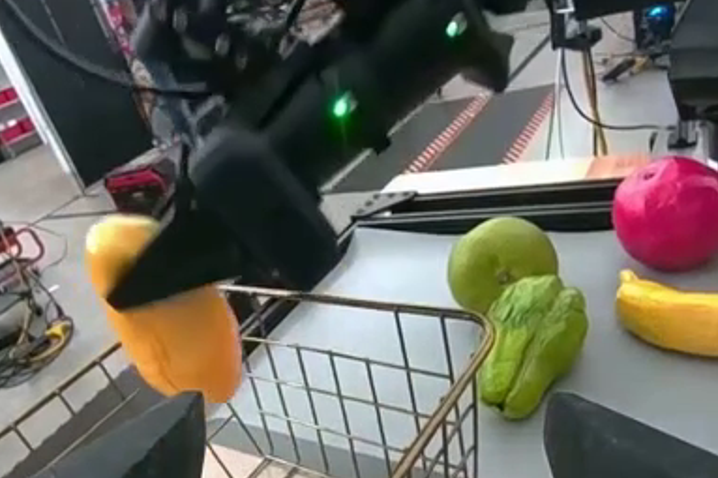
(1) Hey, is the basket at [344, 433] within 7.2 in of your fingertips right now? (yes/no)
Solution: no
